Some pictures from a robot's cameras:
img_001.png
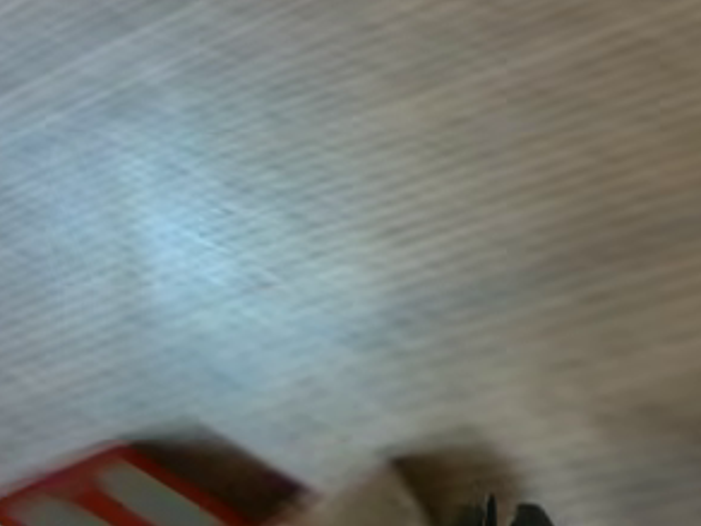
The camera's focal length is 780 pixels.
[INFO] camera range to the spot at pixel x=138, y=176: 136 millimeters
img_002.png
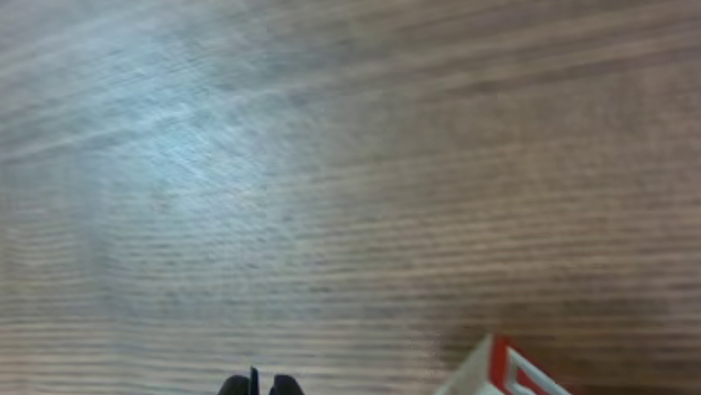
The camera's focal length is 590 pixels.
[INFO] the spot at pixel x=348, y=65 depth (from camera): 136 millimeters
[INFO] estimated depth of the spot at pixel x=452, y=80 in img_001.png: 113 millimeters
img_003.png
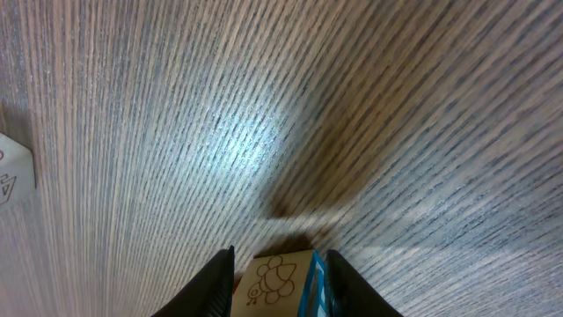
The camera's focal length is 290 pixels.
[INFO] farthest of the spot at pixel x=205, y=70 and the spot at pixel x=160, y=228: the spot at pixel x=160, y=228
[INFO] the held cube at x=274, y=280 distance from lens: 102 millimeters
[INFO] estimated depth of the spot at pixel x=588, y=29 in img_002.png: 123 millimeters
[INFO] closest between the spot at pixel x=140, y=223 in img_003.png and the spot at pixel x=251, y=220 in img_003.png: the spot at pixel x=251, y=220 in img_003.png
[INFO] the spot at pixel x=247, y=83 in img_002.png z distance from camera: 142 millimeters
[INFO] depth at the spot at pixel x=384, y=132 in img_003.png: 79 millimeters
